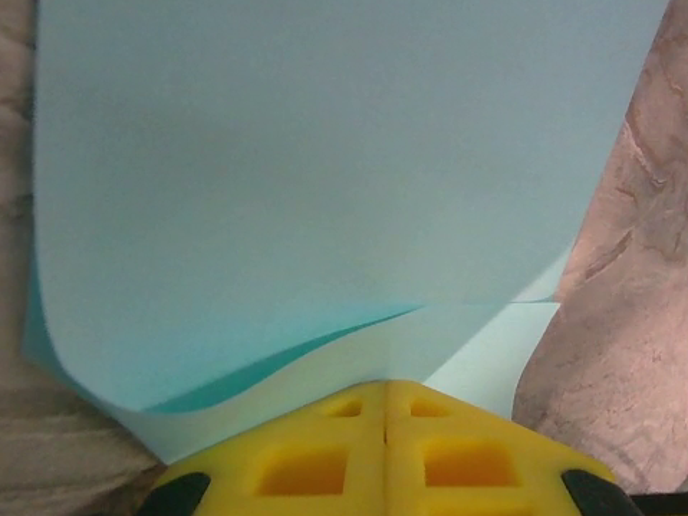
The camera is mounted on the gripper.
in-plane offset from the gripper axis to the light-blue paper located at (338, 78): 0.01 metres left, then 0.06 metres up
